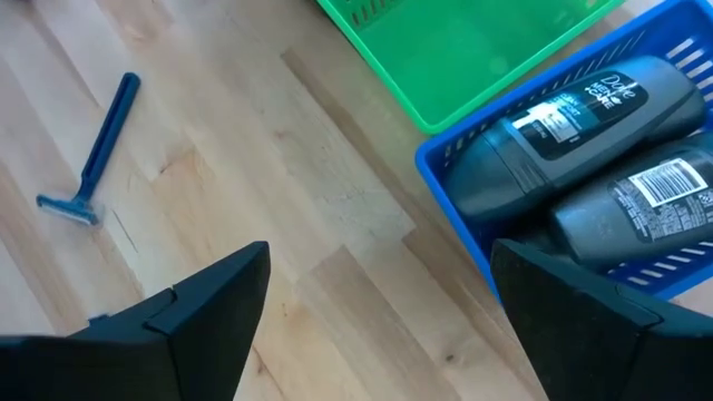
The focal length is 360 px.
To face the blue tray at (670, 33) head-on, the arm should shift in its camera frame up.
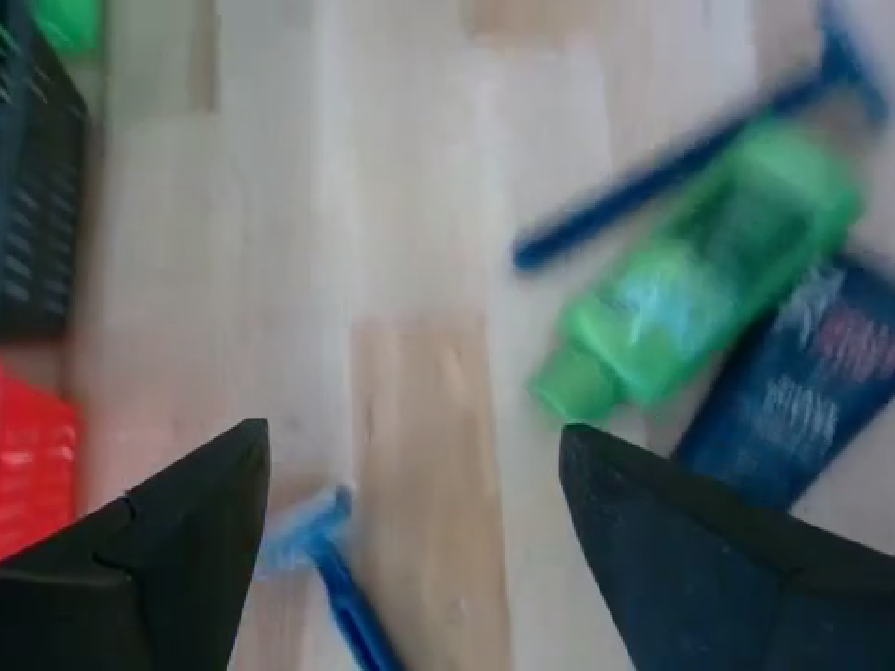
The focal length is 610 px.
To face the green bottle at (763, 215) head-on, the arm should shift in its camera frame up.
